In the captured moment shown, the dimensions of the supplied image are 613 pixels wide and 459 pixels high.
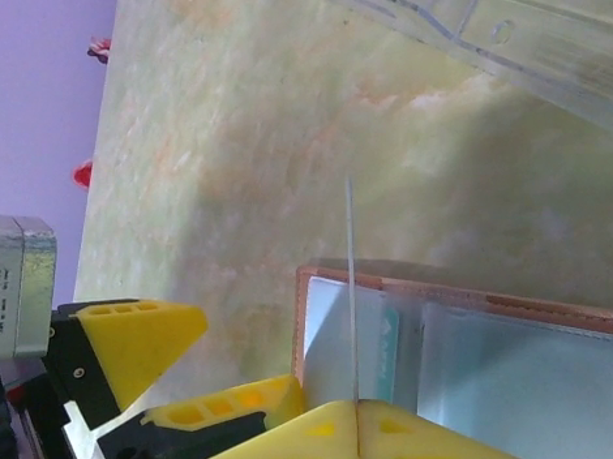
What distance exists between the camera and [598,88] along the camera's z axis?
12.6 cm

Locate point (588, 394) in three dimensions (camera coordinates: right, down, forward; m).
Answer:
(0.067, 0.039, 0.115)

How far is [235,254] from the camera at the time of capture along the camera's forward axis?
0.284 m

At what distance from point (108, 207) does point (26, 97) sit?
252 mm

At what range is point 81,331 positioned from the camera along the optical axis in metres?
0.251

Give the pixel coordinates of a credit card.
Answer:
[351,292]

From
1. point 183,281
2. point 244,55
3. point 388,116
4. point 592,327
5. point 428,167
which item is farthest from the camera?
point 183,281

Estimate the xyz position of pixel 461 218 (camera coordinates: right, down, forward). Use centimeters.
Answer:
(4.9, -0.4, 15.7)

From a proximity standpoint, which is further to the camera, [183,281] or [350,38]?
[183,281]

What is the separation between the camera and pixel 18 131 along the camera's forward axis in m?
0.662

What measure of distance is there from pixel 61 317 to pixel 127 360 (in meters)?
0.037

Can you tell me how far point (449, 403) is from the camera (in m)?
0.146

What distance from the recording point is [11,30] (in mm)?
661

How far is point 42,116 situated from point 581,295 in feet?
2.316

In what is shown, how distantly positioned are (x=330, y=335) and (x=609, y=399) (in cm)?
10.1

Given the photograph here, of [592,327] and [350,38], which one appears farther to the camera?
[350,38]

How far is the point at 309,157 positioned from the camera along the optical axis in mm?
235

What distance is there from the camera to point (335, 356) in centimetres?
18.8
